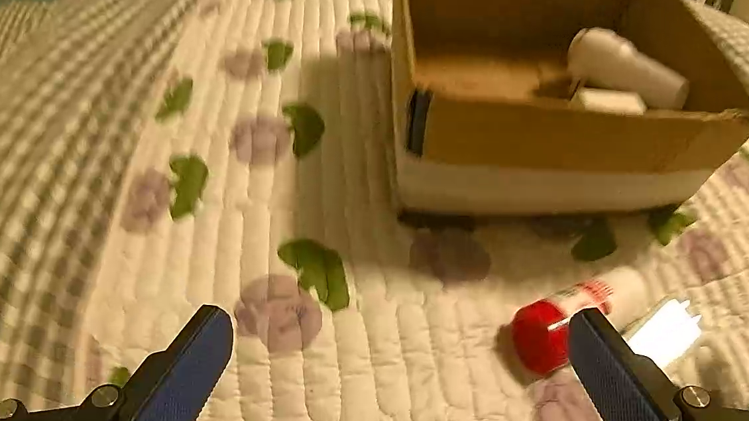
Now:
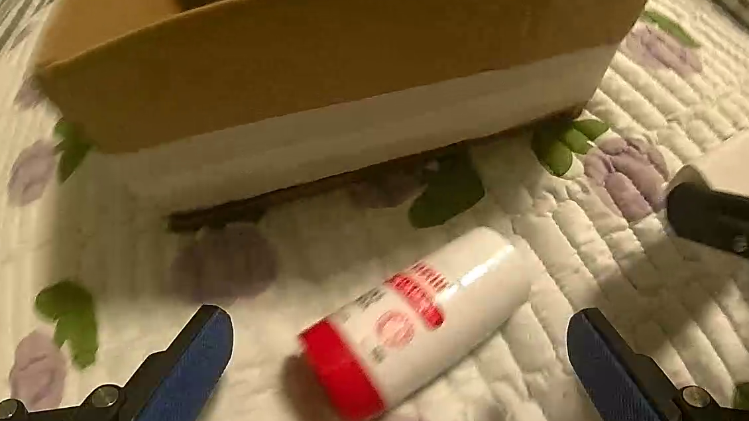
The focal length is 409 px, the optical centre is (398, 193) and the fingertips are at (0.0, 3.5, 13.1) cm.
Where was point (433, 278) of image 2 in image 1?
[605, 287]
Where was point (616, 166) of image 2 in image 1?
[697, 246]
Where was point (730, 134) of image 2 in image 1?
out of view
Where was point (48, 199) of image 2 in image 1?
[284, 169]
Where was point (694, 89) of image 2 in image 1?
out of view
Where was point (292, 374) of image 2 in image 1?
[501, 338]
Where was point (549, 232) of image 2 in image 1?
[652, 280]
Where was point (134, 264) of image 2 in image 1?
[374, 240]
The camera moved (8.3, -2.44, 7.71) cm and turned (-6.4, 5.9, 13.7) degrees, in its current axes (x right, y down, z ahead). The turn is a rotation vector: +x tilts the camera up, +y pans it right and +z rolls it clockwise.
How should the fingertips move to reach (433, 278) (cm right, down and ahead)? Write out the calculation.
Same point in image 1: (605, 287)
Lens distortion: too large to triangulate
Depth by eye ≈ 12.9 cm
Right of the camera = (x - centre x) · depth / focal length = (433 - 398) · 12.9 / 409 = 1.1 cm
Down from the camera = (y - centre y) · depth / focal length = (278 - 193) · 12.9 / 409 = 2.7 cm
Offset = (right, down, depth) - fingertips = (1.1, 2.7, 12.9) - (0.0, 3.5, 13.1) = (1.1, -0.8, -0.2) cm
If I closed now, would that point be between the fingertips? yes
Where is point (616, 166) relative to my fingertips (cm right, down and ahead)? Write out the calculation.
Same point in image 1: (697, 246)
Lens distortion: too large to triangulate
Depth by eye ≈ 17.2 cm
Right of the camera ≈ 10.2 cm
Down from the camera ≈ -1.2 cm
Offset = (right, down, depth) - fingertips = (10.2, -1.2, 17.2) - (0.0, 3.5, 13.1) = (10.2, -4.7, 4.1) cm
If I closed now, would that point be between the fingertips? no
